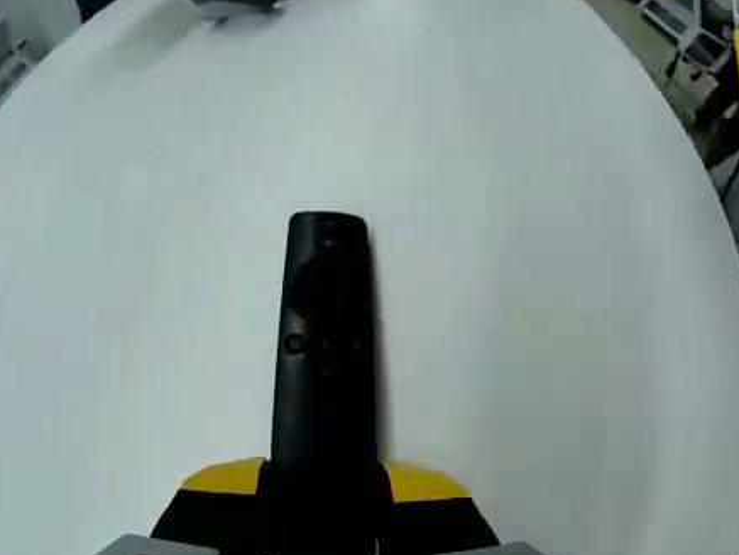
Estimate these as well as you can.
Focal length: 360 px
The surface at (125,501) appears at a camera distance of 11.9 centimeters.
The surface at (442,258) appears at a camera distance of 17.2 centimeters.
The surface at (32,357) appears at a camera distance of 15.1 centimeters.
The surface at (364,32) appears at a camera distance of 28.1 centimeters.
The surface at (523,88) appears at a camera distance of 23.5 centimeters.
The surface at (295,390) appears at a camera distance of 11.7 centimeters.
